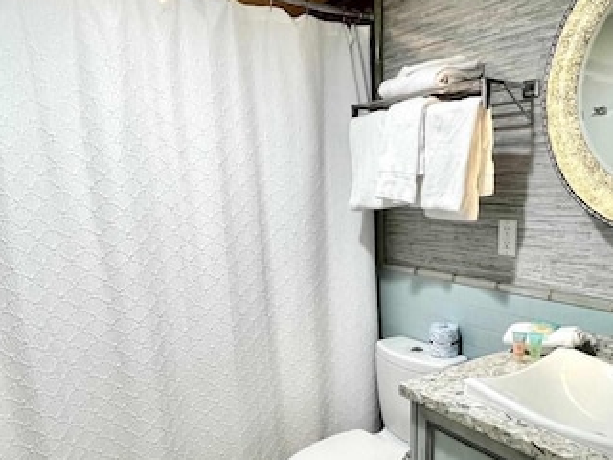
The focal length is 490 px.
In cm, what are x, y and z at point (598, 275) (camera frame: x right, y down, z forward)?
(84, 13, 131)

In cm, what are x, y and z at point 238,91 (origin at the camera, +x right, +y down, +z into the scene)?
(-22, -47, 186)

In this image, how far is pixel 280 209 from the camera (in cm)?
194

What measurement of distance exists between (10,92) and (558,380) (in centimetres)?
168

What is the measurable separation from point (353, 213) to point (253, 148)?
19.2 inches

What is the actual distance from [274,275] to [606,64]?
50.5 inches

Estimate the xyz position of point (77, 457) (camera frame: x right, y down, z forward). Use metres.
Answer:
(-0.71, 0.73, 1.58)

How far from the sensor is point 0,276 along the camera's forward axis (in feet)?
4.89

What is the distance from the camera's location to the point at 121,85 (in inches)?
65.8

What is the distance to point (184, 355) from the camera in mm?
1763

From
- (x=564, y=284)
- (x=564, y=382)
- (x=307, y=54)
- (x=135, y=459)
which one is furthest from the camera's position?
(x=307, y=54)

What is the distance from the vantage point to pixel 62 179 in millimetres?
1577

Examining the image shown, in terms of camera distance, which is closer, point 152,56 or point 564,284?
point 564,284

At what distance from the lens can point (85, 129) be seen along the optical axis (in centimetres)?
162

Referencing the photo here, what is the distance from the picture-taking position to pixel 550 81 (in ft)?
4.52

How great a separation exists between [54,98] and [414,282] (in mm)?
1375

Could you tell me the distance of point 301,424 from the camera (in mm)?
2002

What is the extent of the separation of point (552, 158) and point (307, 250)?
3.21ft

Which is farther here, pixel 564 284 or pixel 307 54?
pixel 307 54

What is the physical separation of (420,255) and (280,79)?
858 mm

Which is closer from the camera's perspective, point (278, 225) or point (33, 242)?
point (33, 242)

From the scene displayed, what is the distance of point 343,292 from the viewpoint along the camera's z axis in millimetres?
2072

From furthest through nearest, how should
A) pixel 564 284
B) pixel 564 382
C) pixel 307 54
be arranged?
1. pixel 307 54
2. pixel 564 284
3. pixel 564 382
